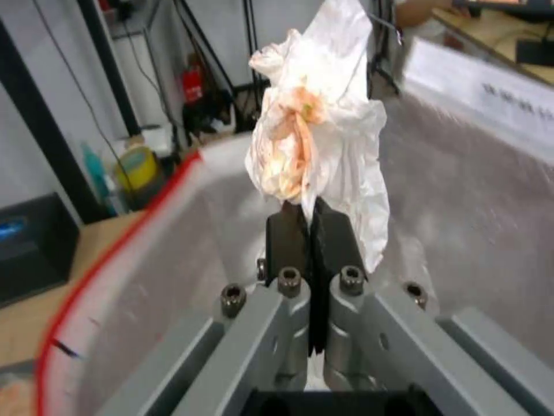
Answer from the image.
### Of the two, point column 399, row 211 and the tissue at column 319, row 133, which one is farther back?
Point column 399, row 211

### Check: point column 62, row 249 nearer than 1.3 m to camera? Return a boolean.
True

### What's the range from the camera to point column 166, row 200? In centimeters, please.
23.0 cm

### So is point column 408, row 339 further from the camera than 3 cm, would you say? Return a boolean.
True

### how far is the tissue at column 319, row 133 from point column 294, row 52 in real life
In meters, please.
0.033 m

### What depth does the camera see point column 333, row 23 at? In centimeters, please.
13.7 cm

